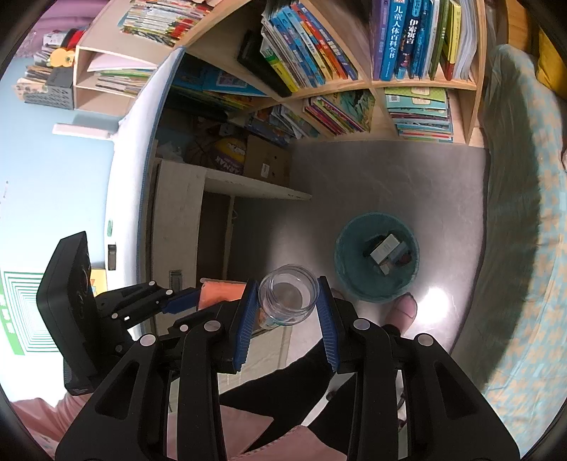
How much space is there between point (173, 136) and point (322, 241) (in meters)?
0.811

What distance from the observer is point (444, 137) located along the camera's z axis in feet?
1.872

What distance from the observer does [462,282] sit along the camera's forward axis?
1.828 feet

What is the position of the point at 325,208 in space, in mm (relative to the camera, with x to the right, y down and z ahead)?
(169, -102, 927)

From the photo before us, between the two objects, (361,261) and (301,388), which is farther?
(361,261)

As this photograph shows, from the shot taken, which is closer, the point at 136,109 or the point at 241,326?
the point at 241,326

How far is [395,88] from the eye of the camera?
1.537 feet

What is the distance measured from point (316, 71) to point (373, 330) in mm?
581

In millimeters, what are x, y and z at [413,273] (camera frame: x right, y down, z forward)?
(307, 102, 458)

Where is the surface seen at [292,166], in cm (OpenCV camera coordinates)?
(2.8, -32.3, 103.3)

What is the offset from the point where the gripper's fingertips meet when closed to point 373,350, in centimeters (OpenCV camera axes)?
(2.8, 0.4, -6.7)

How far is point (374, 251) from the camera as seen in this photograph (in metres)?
0.717

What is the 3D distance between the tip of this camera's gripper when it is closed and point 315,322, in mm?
901

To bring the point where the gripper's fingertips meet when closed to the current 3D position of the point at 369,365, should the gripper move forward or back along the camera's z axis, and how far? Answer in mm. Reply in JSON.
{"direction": "back", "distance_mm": 73}

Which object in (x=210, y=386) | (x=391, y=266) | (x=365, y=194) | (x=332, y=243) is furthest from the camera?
(x=332, y=243)

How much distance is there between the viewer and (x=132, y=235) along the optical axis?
0.312m

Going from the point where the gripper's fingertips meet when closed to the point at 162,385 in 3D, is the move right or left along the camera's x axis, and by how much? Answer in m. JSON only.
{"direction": "left", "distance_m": 0.045}

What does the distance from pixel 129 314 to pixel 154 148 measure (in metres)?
0.313

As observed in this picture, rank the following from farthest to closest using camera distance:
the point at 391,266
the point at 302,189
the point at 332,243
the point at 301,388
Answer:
1. the point at 302,189
2. the point at 332,243
3. the point at 391,266
4. the point at 301,388

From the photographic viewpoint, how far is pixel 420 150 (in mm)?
668

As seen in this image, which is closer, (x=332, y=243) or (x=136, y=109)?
(x=136, y=109)

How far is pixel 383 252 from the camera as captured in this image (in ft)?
2.288

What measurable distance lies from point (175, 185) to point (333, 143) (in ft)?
2.373

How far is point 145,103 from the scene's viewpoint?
1.190ft

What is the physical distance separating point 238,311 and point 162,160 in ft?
1.369

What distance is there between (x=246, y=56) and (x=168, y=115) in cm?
54.2

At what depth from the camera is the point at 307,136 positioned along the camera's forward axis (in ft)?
3.067
